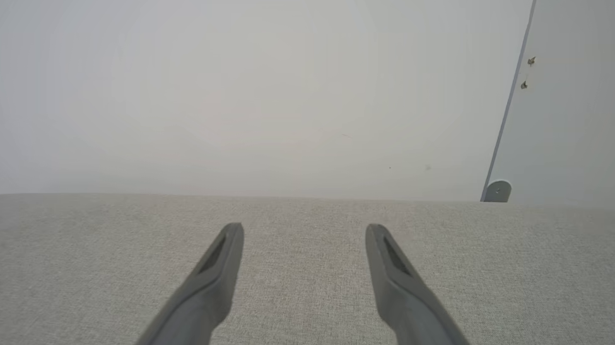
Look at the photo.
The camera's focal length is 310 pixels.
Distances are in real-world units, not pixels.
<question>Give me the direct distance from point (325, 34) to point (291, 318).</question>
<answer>15.6 in</answer>
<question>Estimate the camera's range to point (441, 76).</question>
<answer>18.8 in</answer>
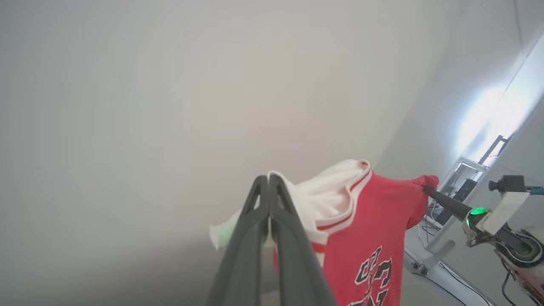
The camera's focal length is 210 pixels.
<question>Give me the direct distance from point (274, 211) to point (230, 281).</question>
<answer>1.1 in</answer>
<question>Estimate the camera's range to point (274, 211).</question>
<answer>3.1 in</answer>
